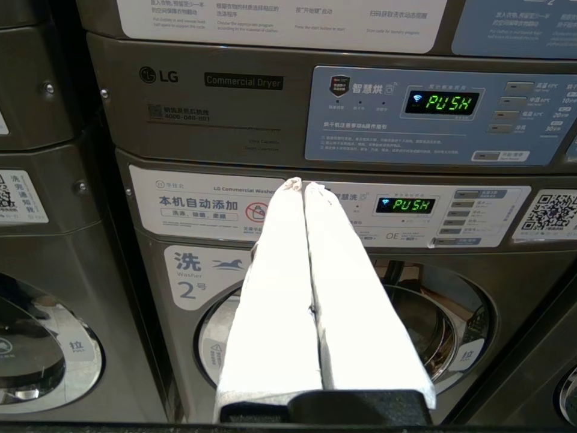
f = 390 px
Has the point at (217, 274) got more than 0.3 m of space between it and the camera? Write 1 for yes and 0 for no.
1
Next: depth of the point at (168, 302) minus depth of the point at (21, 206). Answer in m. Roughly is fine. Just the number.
0.14
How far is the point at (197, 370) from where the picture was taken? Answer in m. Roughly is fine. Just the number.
0.77
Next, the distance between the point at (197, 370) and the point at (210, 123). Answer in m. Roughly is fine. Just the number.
0.55
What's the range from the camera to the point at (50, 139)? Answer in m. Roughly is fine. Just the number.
0.45
